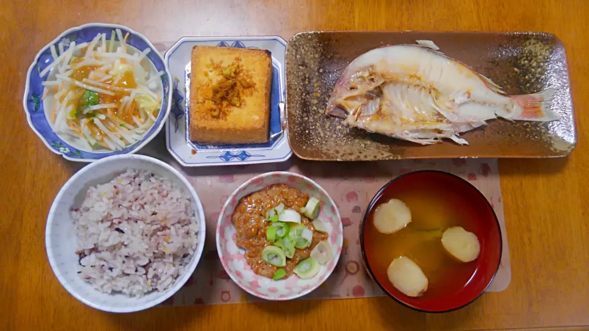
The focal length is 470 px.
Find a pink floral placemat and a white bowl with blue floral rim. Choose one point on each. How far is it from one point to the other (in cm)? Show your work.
Pink floral placemat: pixel (351, 210), depth ≈ 42.5 cm
White bowl with blue floral rim: pixel (43, 105), depth ≈ 39.0 cm
Offset across the image ≈ 27.3 cm
Depth offset = 42.5 - 39.0 = 3.5 cm
Distance = √(offset across the image² + depth offset²) = √(27.3² + 3.5²) = 27.5 cm
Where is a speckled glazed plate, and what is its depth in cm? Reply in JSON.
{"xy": [467, 48], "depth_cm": 45.2}
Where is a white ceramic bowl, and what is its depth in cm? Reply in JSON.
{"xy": [67, 235], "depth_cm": 37.0}
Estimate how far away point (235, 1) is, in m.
0.454
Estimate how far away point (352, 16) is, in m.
0.461
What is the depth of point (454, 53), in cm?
45.1
